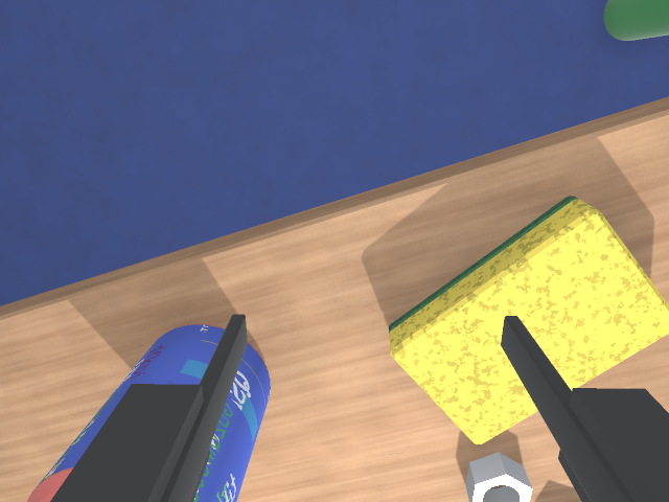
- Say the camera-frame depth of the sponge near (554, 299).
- 21.4 centimetres
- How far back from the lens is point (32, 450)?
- 30.4 centimetres
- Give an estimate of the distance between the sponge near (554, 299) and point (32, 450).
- 32.7 centimetres
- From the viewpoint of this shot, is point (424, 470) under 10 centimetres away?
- no
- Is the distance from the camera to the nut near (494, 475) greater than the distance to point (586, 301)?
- yes
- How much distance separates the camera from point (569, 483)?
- 28.4 centimetres
